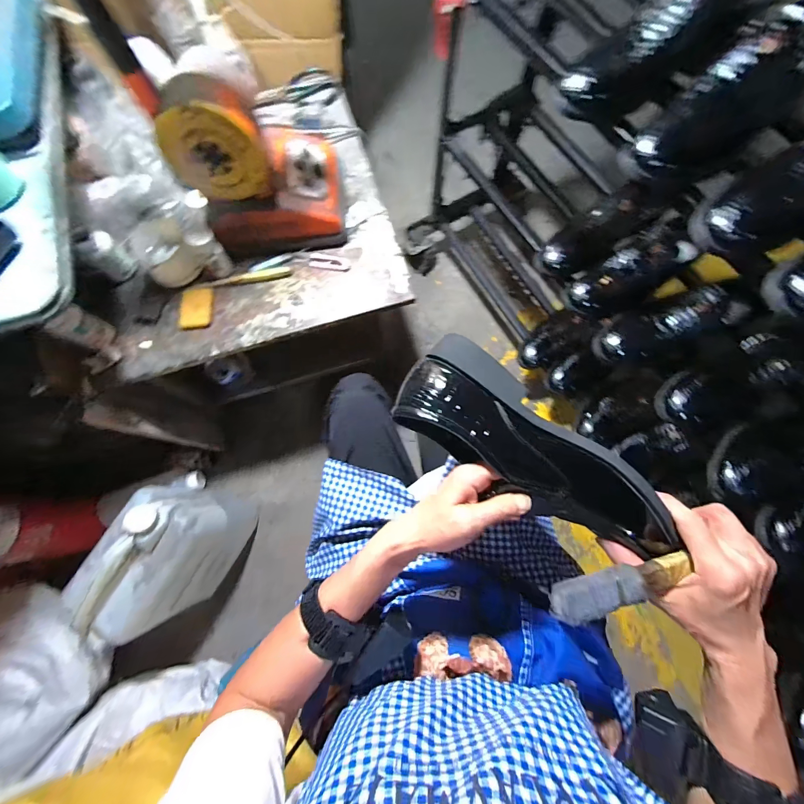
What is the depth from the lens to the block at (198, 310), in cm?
58.8
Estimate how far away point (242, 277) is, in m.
0.59
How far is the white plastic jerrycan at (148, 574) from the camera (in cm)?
69.8
